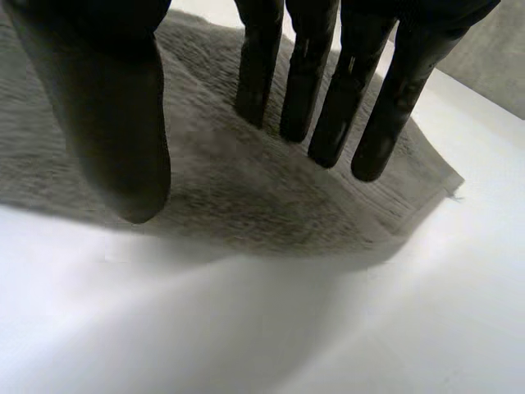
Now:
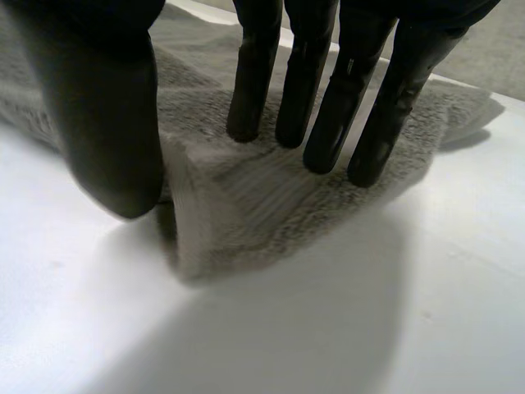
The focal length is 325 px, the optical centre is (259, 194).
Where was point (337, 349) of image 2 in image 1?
out of view
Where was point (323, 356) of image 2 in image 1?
out of view
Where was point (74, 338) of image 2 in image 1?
out of view
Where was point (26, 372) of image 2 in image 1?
out of view
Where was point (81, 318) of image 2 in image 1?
out of view
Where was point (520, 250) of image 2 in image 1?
out of view
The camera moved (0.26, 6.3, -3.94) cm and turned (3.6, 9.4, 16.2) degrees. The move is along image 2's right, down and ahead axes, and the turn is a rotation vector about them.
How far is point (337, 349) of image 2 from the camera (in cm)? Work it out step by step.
Same point in image 1: out of view, so can't triangulate
Depth by eye ≈ 9.9 cm
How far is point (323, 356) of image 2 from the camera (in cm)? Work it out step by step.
Same point in image 1: out of view, so can't triangulate
Depth by eye ≈ 9.6 cm
